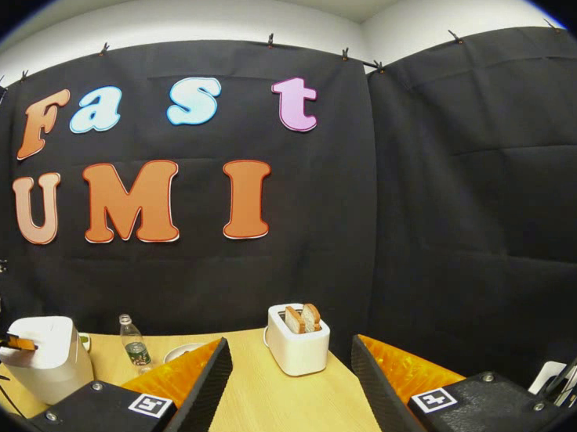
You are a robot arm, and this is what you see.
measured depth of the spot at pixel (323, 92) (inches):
38.0
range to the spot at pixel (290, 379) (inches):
20.3
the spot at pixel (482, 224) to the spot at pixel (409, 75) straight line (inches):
31.0
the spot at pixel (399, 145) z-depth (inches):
37.1
